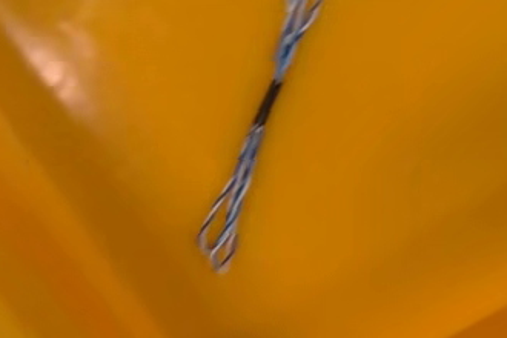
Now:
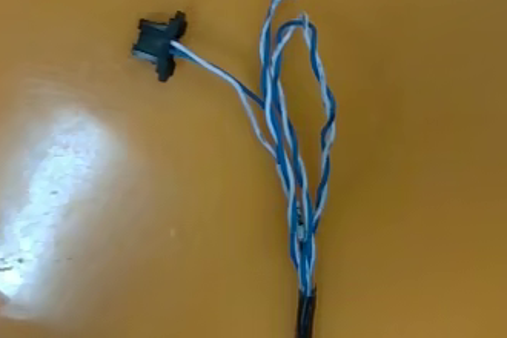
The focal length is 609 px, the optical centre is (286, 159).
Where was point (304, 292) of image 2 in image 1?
[275, 80]
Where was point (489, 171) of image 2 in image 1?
[417, 42]
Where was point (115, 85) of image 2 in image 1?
out of view
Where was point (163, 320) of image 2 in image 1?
[172, 70]
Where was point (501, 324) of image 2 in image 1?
[391, 155]
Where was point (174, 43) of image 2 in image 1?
out of view
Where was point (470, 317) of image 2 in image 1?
[374, 142]
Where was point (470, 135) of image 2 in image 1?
[414, 14]
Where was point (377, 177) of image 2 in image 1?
[348, 20]
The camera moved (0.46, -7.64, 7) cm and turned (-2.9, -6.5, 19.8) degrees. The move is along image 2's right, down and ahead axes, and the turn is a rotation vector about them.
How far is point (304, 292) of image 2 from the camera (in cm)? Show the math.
In image 1: (275, 80)
Lens distortion: small
Corrected for the turn = (275, 80) rotated by (2.9, 6.5, -19.8) degrees = (311, 45)
Parallax in y = 45 - 292 = -247 px
Pixels from centre = 45 - 159 = -114 px
Depth = (focal length * move down - pixels from centre * move ahead) / parallax = (609 * (-7.64) - (-114) * 7) / (-247) = (-4652.76 - (-798)) / (-247) = -3854.76 / (-247) = 15.6 cm
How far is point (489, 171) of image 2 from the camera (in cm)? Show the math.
In image 1: (417, 42)
Lens distortion: small
Corrected for the turn = (417, 42) rotated by (2.9, 6.5, -19.8) degrees = (437, -45)
Parallax in y = -45 - 171 = -216 px
Pixels from centre = -45 - 159 = -204 px
Depth = (focal length * move down - pixels from centre * move ahead) / parallax = (609 * (-7.64) - (-204) * 7) / (-216) = (-4652.76 - (-1428)) / (-216) = -3224.76 / (-216) = 14.9 cm
